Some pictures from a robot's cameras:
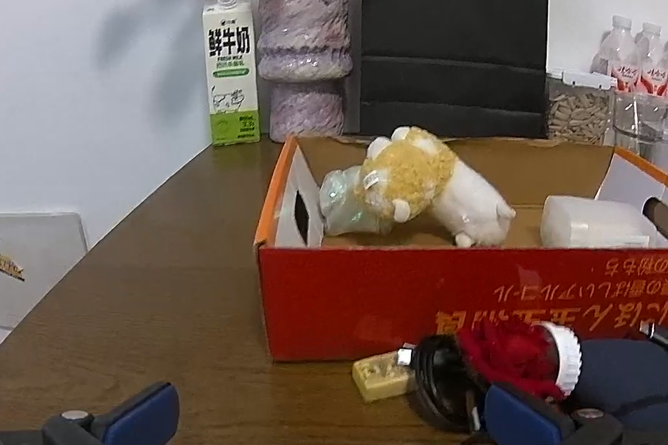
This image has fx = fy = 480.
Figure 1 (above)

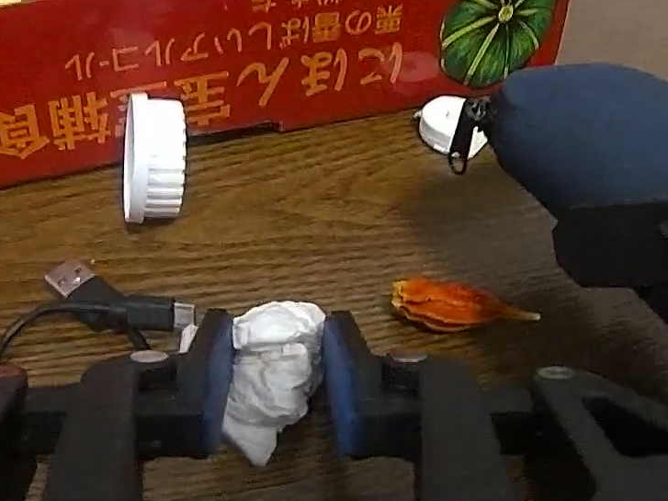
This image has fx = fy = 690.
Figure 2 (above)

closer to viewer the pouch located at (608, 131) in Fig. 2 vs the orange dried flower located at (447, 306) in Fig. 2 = The pouch
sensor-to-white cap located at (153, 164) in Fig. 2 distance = 20 cm
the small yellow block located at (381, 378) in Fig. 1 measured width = 3 cm
